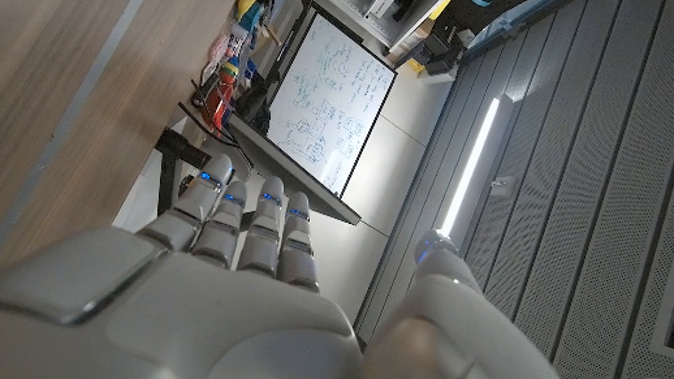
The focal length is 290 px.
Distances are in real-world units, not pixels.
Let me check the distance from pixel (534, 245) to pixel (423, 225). 0.86 m.
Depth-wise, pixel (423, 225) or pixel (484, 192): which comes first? Pixel (484, 192).
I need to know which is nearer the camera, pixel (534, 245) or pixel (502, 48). Pixel (534, 245).
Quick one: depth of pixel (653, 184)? 1.26 m.
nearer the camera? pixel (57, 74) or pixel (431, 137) Pixel (57, 74).
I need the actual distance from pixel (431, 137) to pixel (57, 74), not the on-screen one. 2.79 m.
